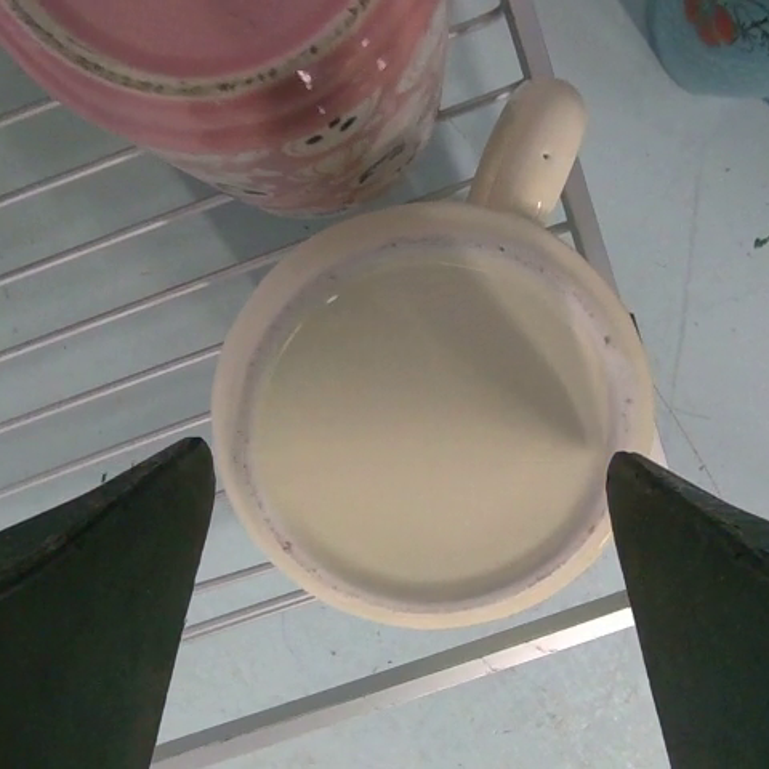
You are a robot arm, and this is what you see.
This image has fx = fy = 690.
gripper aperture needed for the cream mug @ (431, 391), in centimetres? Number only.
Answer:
9.9
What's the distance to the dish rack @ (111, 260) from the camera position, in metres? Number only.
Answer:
0.272
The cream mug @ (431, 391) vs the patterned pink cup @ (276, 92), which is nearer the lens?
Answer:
patterned pink cup
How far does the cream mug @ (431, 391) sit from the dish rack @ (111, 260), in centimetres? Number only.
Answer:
17.9
